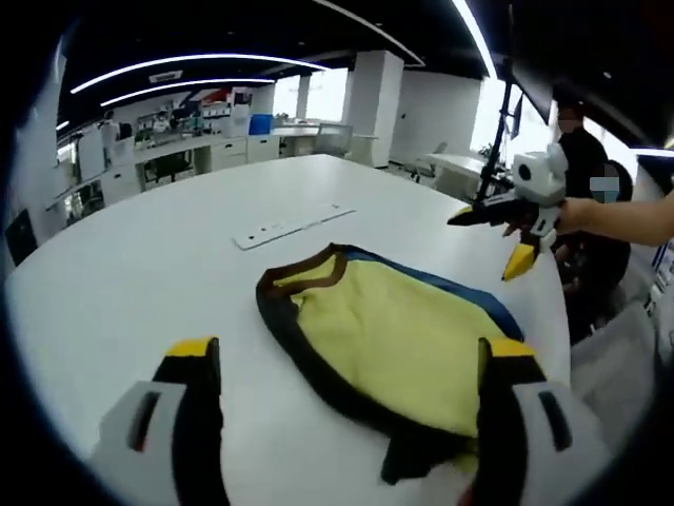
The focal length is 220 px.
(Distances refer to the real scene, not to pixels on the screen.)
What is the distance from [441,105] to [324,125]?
325.4 cm

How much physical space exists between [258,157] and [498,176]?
2.253m

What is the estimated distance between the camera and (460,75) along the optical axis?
131.27 inches

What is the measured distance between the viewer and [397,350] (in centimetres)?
21.2

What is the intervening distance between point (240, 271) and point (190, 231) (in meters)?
0.196

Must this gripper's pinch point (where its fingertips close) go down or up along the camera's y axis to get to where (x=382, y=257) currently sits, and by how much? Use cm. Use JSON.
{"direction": "up", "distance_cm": 3.3}

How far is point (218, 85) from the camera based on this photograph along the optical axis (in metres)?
4.548

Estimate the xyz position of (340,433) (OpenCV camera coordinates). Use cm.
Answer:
(-0.6, 16.8, 14.7)

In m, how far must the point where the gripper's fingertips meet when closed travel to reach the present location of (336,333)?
0.120

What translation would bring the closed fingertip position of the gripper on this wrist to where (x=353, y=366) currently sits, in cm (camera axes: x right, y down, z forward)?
(0.9, 6.8, 7.5)

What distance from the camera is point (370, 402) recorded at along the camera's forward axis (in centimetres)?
16.2

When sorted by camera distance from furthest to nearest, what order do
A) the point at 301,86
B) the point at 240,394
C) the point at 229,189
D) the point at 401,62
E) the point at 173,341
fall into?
the point at 301,86 → the point at 401,62 → the point at 229,189 → the point at 173,341 → the point at 240,394

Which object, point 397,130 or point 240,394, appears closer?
point 240,394

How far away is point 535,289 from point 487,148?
3.366 m

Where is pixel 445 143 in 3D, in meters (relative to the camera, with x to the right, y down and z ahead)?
(1.565, -1.633, 2.995)

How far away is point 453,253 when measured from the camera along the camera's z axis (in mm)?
433

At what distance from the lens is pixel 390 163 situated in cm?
496.9

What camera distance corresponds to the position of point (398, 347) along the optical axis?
0.216 meters

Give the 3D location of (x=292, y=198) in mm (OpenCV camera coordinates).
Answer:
(-146, -129, 572)

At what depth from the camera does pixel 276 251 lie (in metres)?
0.369

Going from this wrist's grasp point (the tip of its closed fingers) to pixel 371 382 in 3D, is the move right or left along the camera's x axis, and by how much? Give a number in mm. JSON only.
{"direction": "right", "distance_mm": 25}

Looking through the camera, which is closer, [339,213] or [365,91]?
[339,213]

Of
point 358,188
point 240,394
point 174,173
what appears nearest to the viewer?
point 240,394

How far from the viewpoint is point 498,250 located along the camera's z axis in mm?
478

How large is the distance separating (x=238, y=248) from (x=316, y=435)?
1.049 feet

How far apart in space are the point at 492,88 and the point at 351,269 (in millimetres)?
5355
